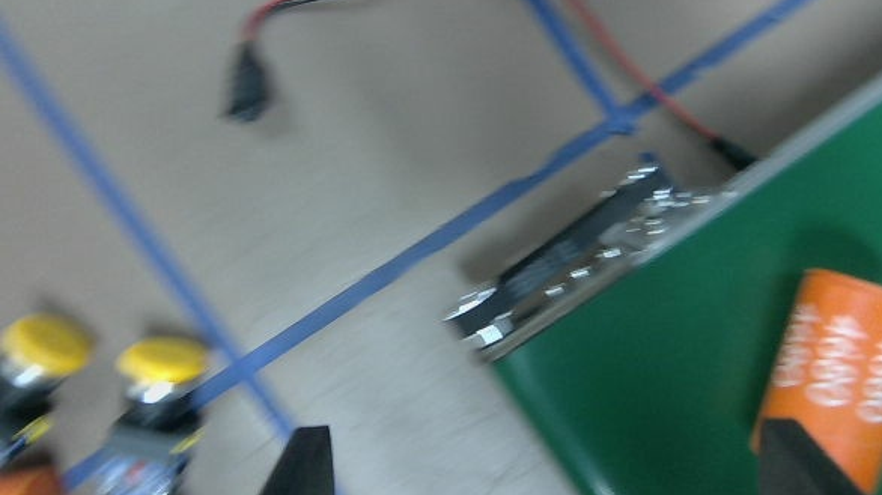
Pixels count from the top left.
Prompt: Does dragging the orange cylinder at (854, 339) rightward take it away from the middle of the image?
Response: Yes.

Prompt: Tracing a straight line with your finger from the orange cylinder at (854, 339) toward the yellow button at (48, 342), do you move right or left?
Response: Left.

